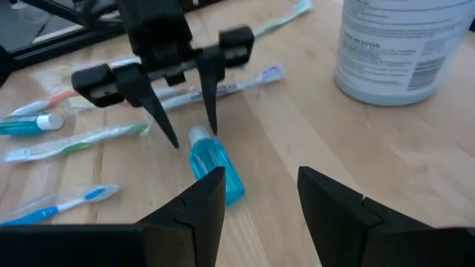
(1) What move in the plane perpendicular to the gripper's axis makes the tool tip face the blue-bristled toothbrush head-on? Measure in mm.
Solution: left by 145; down by 80
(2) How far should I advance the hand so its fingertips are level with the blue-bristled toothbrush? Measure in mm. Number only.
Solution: 105
